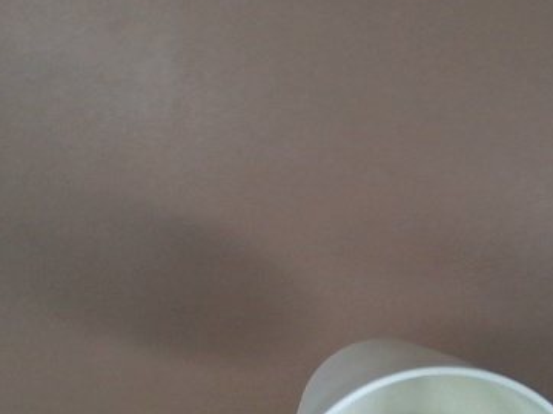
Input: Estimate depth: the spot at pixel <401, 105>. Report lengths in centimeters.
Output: about 30.6 cm
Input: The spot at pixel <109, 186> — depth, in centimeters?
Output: about 32.6 cm
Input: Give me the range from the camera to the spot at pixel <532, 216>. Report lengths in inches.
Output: about 11.9 in
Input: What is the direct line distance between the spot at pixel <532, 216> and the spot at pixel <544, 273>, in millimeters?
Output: about 31 mm
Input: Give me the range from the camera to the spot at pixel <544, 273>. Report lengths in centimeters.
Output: about 30.2 cm
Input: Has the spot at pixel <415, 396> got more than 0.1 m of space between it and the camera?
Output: yes
